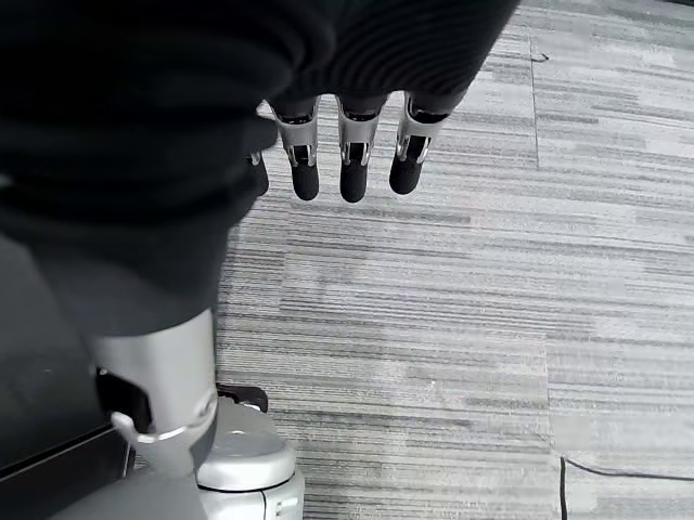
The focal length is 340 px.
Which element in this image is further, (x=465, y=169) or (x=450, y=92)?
(x=465, y=169)

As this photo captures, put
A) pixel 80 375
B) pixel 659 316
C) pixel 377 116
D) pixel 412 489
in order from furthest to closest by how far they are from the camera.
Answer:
pixel 659 316, pixel 412 489, pixel 80 375, pixel 377 116

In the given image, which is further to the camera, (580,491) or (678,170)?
(678,170)

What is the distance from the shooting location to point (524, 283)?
1.968 feet

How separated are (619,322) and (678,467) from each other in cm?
24.4

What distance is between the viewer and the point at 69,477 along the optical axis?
23.9 centimetres

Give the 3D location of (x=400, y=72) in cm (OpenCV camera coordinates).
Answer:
(1.7, -4.8, 8.1)

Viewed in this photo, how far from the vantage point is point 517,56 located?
0.696m

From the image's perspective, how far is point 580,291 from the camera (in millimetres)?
598

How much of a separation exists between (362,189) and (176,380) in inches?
5.89

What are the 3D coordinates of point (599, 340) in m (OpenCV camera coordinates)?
(0.454, 0.109, 0.581)

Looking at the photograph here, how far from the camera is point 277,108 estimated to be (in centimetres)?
11.7

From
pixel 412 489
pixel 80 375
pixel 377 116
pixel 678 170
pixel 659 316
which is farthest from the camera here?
pixel 678 170

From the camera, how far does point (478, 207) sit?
0.627 m

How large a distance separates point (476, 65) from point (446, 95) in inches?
0.51

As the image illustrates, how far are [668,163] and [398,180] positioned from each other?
0.792 metres

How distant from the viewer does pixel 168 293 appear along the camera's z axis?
0.065 metres

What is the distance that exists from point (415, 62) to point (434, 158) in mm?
617

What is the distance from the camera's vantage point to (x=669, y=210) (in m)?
0.633

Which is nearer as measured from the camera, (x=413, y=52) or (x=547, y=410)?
(x=413, y=52)

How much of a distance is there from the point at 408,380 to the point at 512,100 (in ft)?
1.897

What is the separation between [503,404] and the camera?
558 mm

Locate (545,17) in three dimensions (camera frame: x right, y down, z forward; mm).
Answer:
(454, -546, 718)
